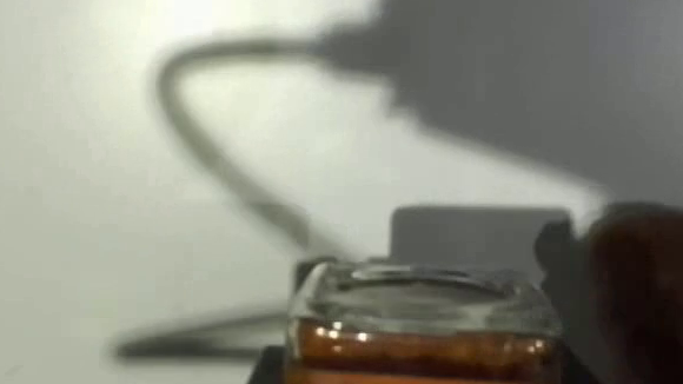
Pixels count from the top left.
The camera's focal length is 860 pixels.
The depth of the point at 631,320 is 23.3 centimetres.
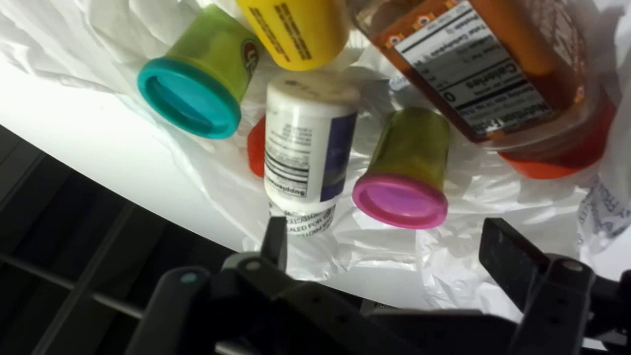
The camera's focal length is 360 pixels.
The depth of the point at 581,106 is 12.3 centimetres.
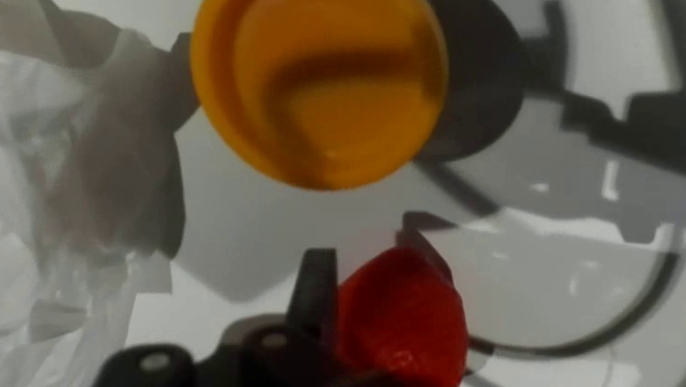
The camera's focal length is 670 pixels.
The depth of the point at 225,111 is 14.1 centimetres.
